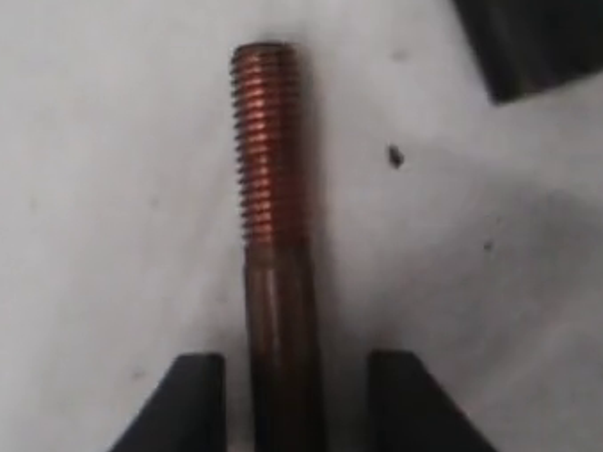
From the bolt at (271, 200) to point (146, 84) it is 0.030 m.
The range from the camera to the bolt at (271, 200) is 0.118 m.
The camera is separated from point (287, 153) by 0.119 m.
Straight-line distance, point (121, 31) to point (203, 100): 0.016 m.
